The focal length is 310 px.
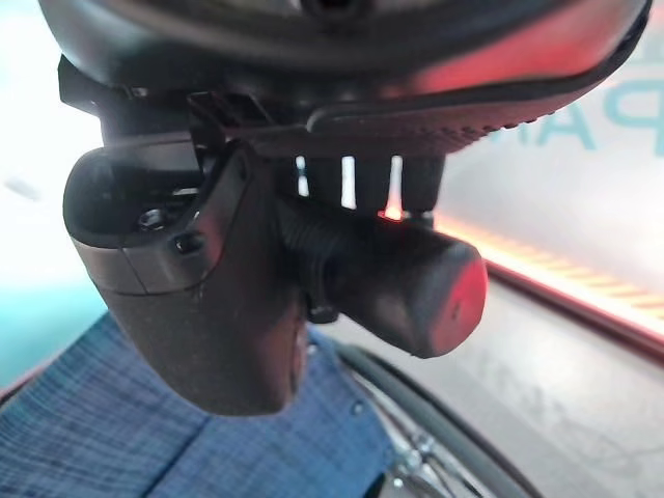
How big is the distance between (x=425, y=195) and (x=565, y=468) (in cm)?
72.4

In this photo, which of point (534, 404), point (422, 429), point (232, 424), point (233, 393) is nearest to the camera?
point (233, 393)

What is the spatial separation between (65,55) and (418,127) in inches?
2.26

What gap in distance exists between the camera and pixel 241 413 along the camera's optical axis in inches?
3.20

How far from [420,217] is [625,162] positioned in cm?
59.4

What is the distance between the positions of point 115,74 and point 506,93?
0.197 ft

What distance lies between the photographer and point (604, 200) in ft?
1.86

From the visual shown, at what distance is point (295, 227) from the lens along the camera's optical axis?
0.10m

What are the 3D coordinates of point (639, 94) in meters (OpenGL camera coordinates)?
(0.431, 0.231, -0.431)

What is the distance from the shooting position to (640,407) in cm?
57.9

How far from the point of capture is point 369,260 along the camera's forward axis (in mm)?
86

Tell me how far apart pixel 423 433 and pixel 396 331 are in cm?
30.4

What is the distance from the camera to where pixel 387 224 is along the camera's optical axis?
0.304 feet

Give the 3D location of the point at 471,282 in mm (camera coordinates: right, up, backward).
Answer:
(40, -7, -90)

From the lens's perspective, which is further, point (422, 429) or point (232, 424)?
point (422, 429)

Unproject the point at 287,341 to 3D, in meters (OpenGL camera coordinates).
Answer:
(-0.011, -0.022, -0.082)

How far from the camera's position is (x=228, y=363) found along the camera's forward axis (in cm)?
7.0

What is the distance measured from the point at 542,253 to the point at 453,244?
2.826 feet

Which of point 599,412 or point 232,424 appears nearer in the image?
point 232,424

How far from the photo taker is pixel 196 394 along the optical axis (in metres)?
0.07

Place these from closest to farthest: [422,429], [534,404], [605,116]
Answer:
[422,429]
[605,116]
[534,404]

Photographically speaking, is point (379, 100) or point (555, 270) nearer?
point (379, 100)

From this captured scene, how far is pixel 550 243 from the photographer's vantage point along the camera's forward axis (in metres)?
0.74
